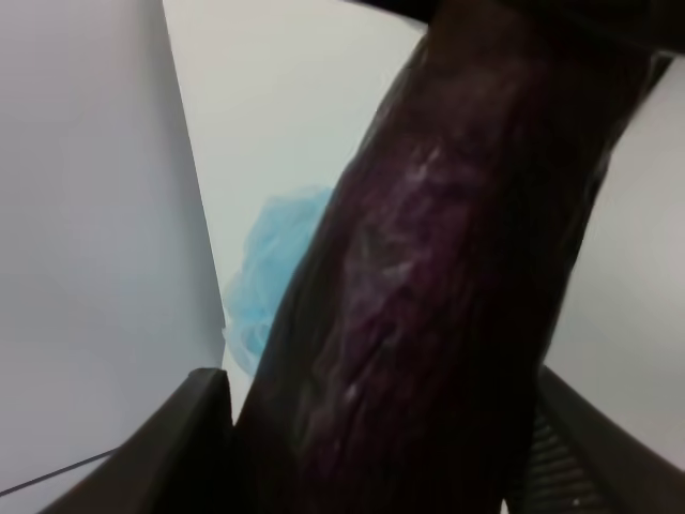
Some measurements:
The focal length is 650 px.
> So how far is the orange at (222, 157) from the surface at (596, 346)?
No orange in view.
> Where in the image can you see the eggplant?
(428, 269)
